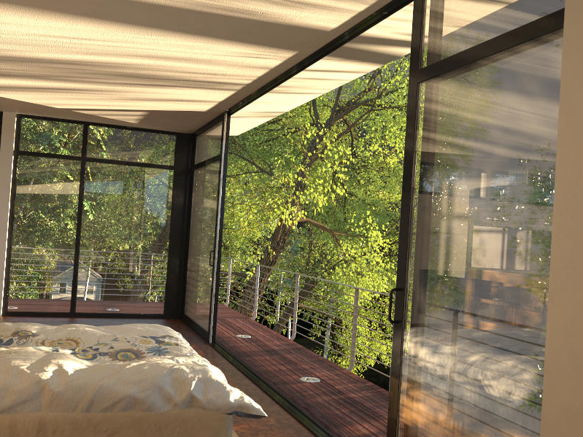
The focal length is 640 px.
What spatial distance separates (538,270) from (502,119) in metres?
0.61

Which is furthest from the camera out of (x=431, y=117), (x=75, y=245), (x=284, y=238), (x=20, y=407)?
(x=284, y=238)

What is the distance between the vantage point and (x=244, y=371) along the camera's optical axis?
220 inches

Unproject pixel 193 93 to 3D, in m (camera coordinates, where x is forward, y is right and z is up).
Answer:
(5.73, -0.86, 1.10)

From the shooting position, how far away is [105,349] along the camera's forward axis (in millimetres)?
3332

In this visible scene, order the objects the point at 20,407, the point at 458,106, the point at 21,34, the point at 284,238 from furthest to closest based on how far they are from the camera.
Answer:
1. the point at 284,238
2. the point at 21,34
3. the point at 458,106
4. the point at 20,407

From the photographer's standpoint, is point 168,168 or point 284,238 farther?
point 284,238

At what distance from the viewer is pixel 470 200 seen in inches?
102

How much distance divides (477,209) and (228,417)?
4.45 feet

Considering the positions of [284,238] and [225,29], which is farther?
[284,238]

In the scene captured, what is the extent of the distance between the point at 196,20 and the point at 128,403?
201 centimetres

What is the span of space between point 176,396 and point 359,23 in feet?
7.64

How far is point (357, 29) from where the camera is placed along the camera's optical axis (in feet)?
12.7

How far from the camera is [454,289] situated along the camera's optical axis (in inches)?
105

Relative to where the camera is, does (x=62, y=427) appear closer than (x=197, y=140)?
Yes

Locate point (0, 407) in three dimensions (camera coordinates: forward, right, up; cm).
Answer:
(249, -111, -72)

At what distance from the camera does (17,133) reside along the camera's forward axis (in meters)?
8.05

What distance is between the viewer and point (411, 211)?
9.96ft

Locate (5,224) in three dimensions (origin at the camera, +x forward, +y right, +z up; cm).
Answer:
(791, -344, -7)

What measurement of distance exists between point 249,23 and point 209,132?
413 cm

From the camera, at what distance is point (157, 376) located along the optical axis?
2.74m

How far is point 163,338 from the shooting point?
3.60 m

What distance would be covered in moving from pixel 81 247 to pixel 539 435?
7099 mm
